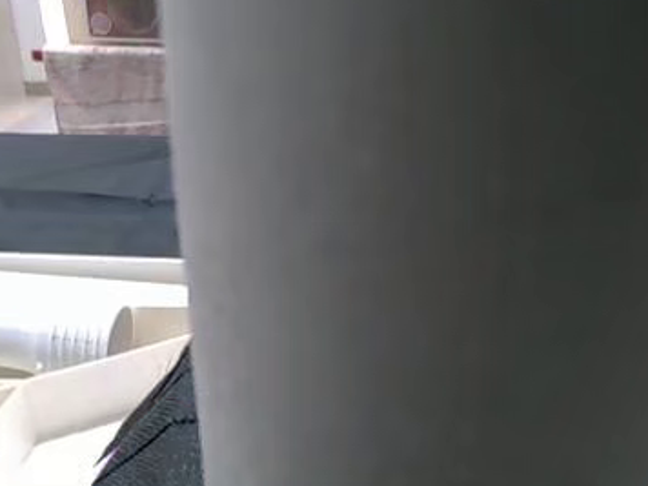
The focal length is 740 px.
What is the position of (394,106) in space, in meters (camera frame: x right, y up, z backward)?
(0.004, 0.008, -0.041)

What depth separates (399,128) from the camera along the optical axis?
4.1 centimetres

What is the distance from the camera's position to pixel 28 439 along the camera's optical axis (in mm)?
307

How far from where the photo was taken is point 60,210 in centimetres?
55.3

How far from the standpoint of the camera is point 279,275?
4.8 centimetres

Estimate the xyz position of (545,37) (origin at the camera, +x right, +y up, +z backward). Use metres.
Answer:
(0.011, 0.011, -0.038)

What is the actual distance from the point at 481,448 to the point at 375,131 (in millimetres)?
22

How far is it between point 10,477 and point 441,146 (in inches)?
11.83

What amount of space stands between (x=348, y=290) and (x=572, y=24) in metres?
0.020

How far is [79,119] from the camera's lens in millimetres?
1217

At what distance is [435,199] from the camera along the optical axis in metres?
0.042

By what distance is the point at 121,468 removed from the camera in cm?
7.0

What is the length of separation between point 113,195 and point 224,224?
0.558 m

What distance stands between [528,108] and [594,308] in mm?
13

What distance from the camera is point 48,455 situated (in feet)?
1.000

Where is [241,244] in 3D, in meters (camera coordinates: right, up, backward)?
(-0.005, 0.000, -0.049)

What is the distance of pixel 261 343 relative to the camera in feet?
0.166
